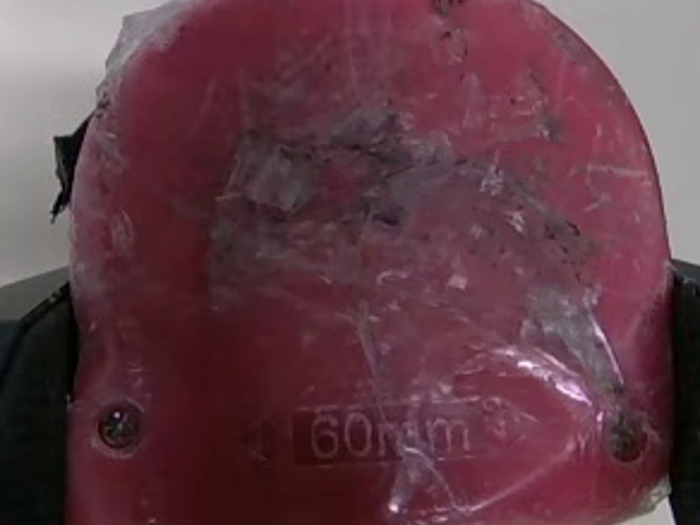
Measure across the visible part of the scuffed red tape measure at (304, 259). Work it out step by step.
Actual span ≈ 5.7 cm
Endpoints: (72, 264), (666, 252)
Span in the image = √((666 − 72)² + (264 − 252)²) = 594 px
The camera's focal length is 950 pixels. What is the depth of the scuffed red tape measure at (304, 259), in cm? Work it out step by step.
Depth = focal length × actual span / span in the image = 950 × 5.7 / 594 = 9.1 cm
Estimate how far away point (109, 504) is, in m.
0.082
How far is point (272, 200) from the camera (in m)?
0.088
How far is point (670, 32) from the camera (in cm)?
17.6
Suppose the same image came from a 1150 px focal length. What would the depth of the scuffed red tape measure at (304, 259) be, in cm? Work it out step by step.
Depth = focal length × actual span / span in the image = 1150 × 5.7 / 594 = 11.0 cm
